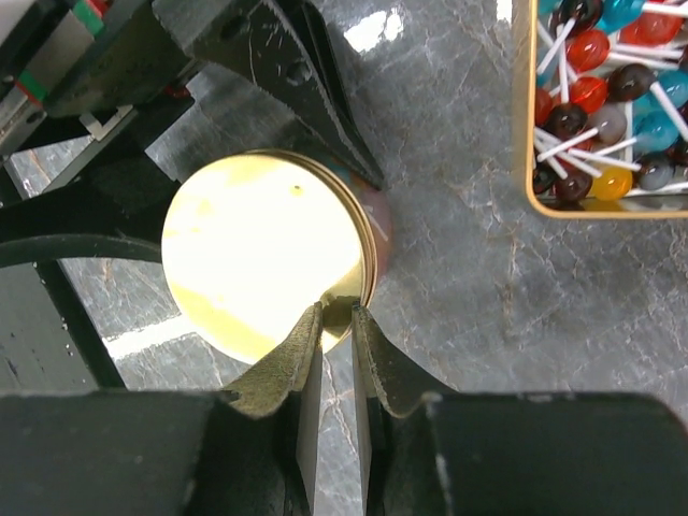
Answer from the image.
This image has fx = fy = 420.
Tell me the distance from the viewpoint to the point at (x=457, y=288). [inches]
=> Approx. 8.1 in
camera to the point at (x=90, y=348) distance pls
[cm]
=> Approx. 27.8 cm
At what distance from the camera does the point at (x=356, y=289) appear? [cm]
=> Approx. 14.6 cm
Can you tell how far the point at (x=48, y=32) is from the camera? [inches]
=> Approx. 3.8 in
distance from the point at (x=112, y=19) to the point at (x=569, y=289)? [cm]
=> Approx. 19.7 cm
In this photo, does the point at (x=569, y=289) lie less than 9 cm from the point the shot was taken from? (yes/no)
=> No
